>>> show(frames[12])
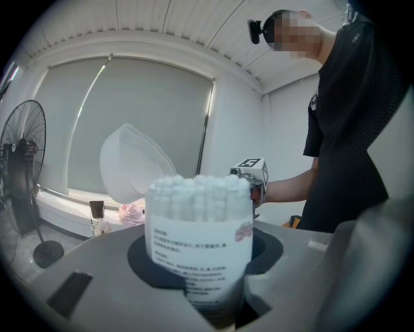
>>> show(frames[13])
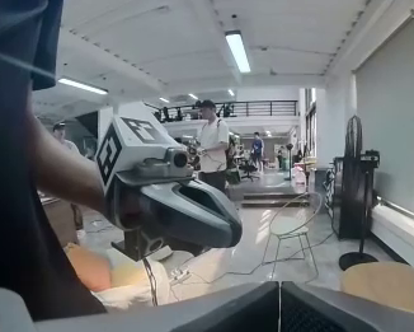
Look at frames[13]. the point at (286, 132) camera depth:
4.76m
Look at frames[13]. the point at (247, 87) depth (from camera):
4.22m
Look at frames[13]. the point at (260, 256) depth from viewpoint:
1.94m
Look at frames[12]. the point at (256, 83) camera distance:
1.43m
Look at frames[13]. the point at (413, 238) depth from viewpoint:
0.91m
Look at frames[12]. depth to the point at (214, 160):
1.24m
